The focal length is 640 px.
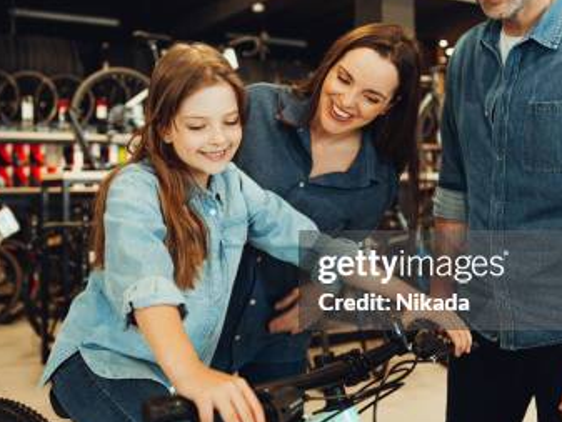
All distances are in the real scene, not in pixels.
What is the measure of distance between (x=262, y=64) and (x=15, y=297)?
17.7 ft

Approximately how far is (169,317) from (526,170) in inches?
28.2

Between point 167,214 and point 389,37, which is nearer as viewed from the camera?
point 167,214

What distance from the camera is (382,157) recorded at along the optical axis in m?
1.60

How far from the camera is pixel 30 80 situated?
721 cm

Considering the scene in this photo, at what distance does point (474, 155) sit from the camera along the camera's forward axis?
135cm

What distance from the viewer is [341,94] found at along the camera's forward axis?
1.45 metres

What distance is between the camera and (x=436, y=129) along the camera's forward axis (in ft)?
26.2

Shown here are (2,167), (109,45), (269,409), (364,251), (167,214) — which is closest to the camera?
(269,409)

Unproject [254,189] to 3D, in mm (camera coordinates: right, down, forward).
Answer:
(-58, -46, 1351)

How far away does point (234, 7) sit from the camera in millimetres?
7868

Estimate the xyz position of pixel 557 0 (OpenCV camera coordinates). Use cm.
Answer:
(51, -39, 124)

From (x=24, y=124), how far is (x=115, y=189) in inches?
225

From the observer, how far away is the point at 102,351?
1.19 m

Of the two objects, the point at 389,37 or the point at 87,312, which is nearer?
the point at 87,312

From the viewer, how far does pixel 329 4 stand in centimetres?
844

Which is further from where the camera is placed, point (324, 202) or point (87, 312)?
point (324, 202)

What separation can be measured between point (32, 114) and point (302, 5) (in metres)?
3.87

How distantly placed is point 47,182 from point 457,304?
3.54m

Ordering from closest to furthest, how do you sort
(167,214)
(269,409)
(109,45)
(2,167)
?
(269,409), (167,214), (2,167), (109,45)

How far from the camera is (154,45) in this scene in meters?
4.88

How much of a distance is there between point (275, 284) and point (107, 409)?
0.52 meters

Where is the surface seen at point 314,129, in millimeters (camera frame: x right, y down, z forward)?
(79, -200, 1578)
